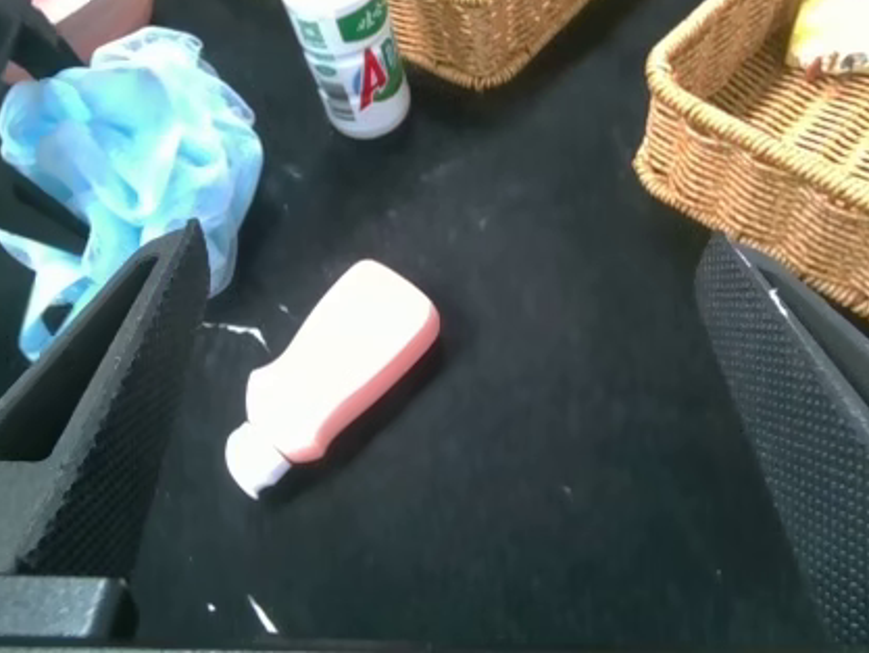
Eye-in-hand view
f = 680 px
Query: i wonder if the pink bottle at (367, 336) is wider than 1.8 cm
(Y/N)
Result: Y
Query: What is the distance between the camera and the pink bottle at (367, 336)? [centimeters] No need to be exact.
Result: ~31 cm
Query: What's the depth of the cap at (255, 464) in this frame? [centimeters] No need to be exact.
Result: ~29 cm
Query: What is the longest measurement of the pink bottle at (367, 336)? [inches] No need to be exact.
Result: ~4 in
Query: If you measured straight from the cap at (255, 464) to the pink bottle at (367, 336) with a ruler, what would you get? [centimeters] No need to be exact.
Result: ~7 cm
